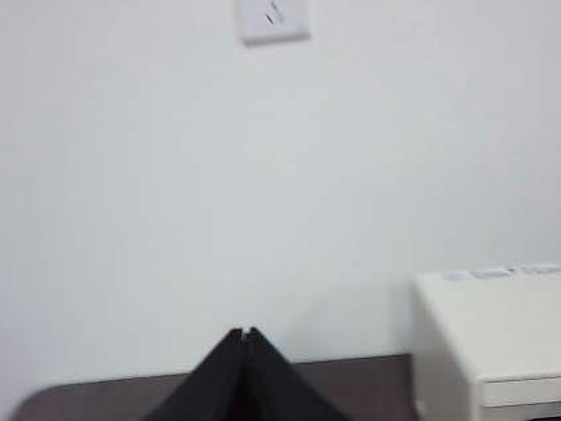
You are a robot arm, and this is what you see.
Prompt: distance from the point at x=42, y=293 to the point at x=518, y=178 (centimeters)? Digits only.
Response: 67.8

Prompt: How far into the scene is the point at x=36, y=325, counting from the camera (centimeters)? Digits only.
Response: 84.9

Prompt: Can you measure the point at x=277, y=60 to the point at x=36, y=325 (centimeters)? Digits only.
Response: 50.8

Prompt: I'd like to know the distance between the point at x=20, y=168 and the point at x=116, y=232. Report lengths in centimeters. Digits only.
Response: 15.2

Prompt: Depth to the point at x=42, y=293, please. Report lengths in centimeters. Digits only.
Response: 83.5

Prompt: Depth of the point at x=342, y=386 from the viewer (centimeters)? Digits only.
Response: 82.4

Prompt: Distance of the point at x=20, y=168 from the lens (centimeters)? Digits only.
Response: 78.0

